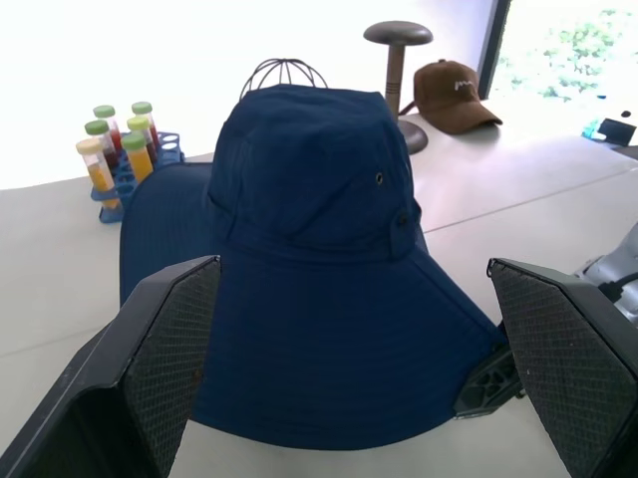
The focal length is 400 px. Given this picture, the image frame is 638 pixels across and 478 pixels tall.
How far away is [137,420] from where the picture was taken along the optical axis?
60mm

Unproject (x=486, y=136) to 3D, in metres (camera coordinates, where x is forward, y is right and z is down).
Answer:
(0.755, 0.331, -0.203)

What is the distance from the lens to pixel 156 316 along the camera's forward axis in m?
0.07

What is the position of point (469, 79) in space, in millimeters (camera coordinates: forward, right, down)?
(779, 307, -326)

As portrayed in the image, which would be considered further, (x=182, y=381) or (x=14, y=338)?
(x=14, y=338)

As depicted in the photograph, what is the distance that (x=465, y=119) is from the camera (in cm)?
74.8

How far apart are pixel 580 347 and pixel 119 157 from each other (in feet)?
2.12

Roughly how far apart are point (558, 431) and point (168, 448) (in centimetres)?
7.2

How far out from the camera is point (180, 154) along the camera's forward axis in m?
0.66

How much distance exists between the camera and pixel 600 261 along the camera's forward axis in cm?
29.1

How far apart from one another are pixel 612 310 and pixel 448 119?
0.77 metres

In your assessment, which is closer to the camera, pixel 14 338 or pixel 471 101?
pixel 14 338

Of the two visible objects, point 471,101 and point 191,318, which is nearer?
point 191,318

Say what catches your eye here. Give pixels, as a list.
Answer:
- cap (308,198)

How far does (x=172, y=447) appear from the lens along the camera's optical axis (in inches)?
2.76

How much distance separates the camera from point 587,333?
0.07 meters

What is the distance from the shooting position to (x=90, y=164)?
53.2 centimetres

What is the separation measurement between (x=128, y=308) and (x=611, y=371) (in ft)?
0.27
